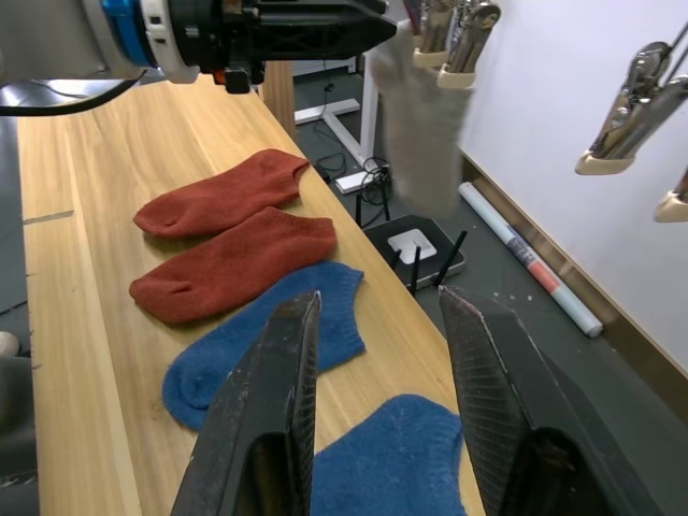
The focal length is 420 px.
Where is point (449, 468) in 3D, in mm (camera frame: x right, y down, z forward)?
(71, 144, 280)

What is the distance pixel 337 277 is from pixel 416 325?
81 millimetres

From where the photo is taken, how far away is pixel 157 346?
34.0cm

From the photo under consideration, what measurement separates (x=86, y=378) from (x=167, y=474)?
0.343ft

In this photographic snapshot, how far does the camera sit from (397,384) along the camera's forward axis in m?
0.325

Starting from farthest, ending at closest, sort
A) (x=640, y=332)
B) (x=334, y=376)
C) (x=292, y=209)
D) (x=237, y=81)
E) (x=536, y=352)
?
(x=640, y=332)
(x=292, y=209)
(x=334, y=376)
(x=237, y=81)
(x=536, y=352)

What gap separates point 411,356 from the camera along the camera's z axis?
1.117 feet

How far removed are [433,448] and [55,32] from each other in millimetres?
337

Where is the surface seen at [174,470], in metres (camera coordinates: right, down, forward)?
(-0.115, 0.146, 0.280)

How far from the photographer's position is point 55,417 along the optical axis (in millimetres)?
301

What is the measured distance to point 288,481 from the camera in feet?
0.207

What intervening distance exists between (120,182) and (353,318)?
1.068ft

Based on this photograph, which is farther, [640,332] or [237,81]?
[640,332]

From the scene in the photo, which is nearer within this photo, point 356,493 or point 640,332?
point 356,493

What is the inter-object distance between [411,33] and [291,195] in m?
0.244

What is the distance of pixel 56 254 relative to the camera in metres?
0.405

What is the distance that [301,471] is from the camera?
2.57 inches

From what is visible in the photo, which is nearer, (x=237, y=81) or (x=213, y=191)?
(x=237, y=81)

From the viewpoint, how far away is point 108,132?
1.793 feet

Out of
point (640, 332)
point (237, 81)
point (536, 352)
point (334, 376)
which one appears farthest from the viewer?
point (640, 332)

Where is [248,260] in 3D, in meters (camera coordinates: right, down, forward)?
(-0.090, 0.006, 0.393)

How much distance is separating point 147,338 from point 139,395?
49 mm

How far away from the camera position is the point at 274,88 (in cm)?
60.5
